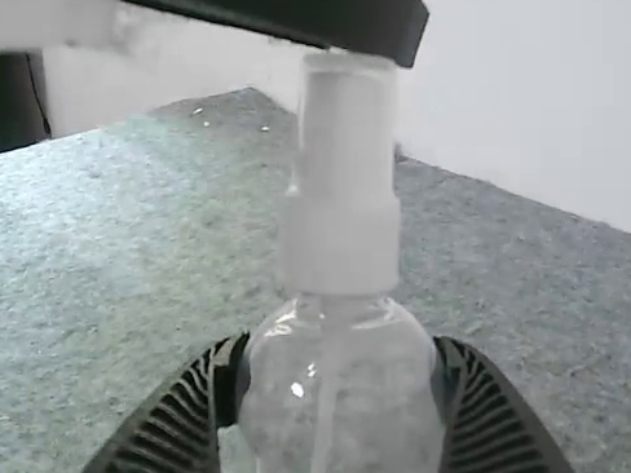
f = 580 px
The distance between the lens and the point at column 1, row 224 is 17 in.
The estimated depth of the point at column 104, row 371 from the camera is 12 in.
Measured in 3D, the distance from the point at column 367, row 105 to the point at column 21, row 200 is 16 in.
